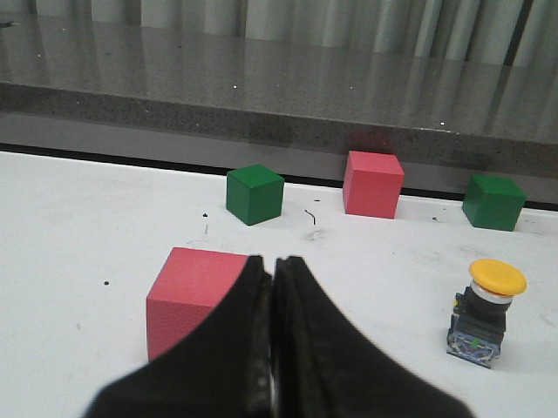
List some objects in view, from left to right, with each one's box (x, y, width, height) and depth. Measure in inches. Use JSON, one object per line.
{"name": "red block", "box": [146, 247, 102, 114], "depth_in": 11.5}
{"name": "green block", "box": [226, 165, 58, 61], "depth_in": 18.2}
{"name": "red block", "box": [343, 151, 62, 68], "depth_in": 19.6}
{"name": "green block", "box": [462, 175, 65, 56], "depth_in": 19.9}

